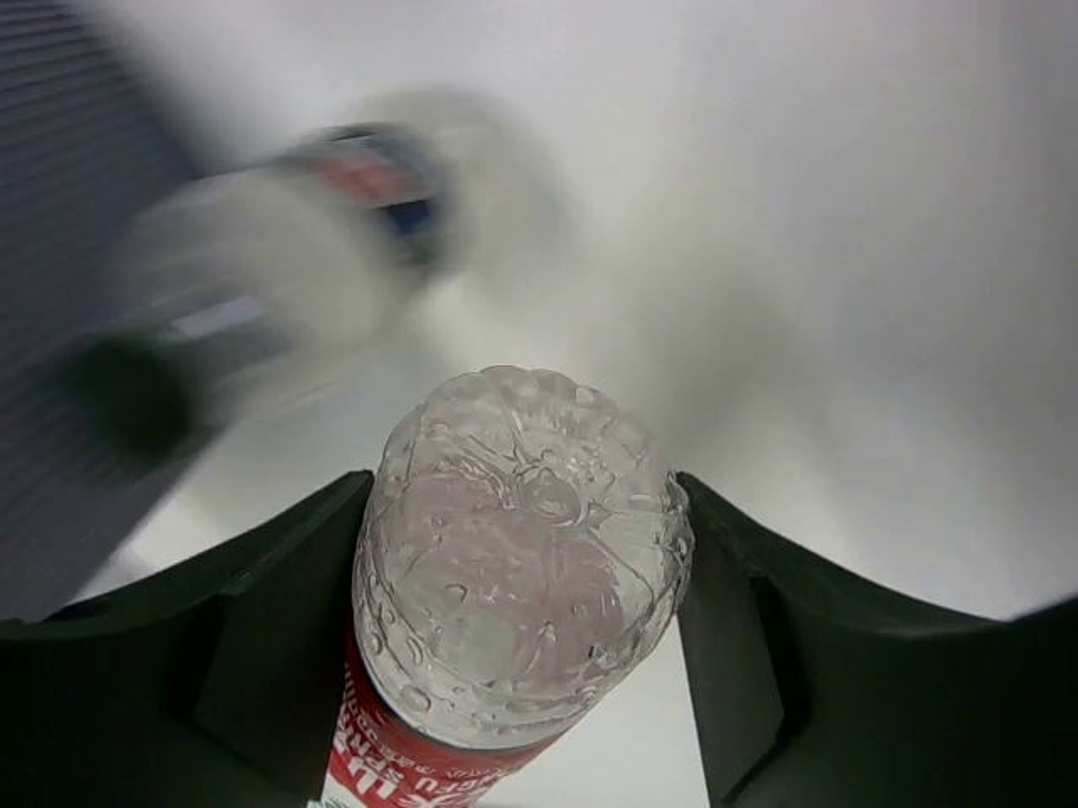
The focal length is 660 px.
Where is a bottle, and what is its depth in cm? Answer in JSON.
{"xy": [256, 281], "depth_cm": 15.1}
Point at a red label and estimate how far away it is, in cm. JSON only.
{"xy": [388, 765], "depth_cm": 12.8}
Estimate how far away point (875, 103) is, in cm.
17.8
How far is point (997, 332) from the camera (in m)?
0.20
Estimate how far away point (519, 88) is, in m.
0.21
